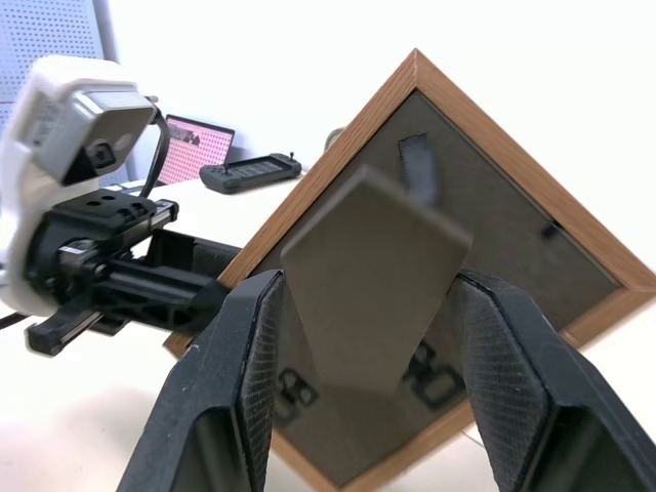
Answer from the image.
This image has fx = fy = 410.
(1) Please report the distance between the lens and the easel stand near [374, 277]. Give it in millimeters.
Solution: approximately 101 mm
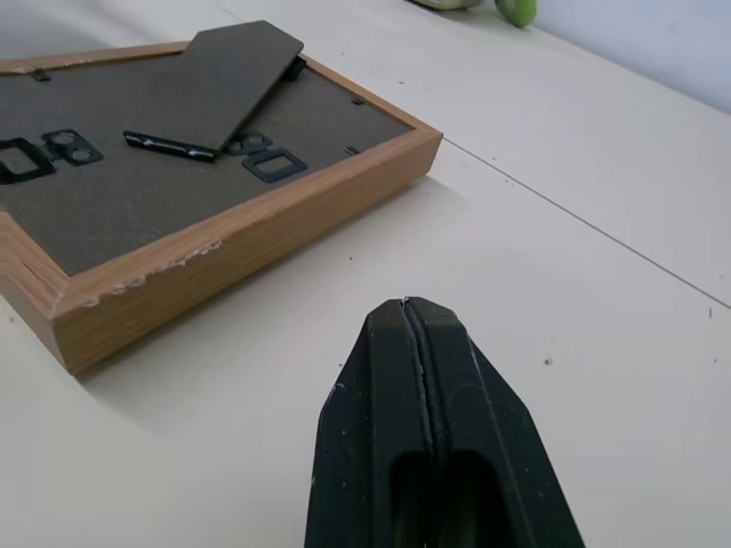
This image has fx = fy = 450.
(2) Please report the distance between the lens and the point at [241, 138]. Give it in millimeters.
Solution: approximately 170 mm
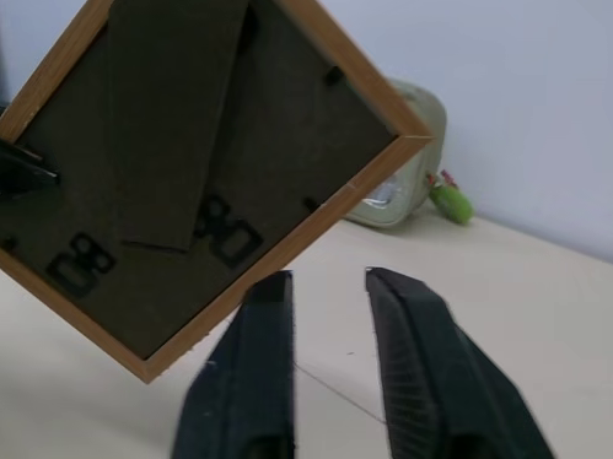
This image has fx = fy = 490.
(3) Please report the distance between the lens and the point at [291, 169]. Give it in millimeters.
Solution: approximately 194 mm
